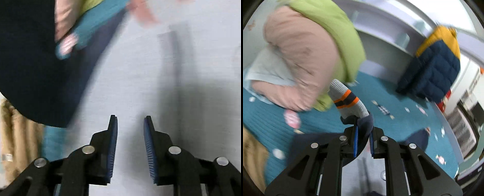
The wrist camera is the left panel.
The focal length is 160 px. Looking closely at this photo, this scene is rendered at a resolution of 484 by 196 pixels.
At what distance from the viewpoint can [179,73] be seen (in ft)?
0.488

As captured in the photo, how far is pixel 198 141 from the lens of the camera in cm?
12.0

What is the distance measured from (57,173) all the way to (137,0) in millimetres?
271

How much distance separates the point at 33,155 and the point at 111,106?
0.250 meters

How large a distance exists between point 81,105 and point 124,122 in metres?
0.100

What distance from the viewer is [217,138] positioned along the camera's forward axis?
10.8 centimetres

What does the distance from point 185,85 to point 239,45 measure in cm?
6.6

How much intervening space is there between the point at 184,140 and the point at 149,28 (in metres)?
0.146

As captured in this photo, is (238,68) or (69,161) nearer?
(69,161)

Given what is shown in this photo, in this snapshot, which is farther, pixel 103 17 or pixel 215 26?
pixel 103 17

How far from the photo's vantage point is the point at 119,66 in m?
0.214

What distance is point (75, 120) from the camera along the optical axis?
259 millimetres

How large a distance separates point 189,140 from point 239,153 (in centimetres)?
4.7

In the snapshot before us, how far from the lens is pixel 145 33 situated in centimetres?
19.6

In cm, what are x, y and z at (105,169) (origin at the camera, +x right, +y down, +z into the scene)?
(-0.8, 3.5, 7.3)

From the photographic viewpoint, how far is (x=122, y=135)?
0.180 metres

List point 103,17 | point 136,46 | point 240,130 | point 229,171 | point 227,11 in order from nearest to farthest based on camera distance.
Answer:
point 229,171
point 240,130
point 227,11
point 136,46
point 103,17

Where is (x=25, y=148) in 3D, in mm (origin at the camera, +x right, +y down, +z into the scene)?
(-217, 120, 304)

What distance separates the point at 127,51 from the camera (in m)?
0.211

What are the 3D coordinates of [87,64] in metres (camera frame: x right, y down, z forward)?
(-0.057, -0.057, 0.270)

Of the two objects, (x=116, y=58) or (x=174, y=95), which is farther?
(x=116, y=58)

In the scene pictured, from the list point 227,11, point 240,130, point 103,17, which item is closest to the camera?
point 240,130

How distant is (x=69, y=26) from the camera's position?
0.419m
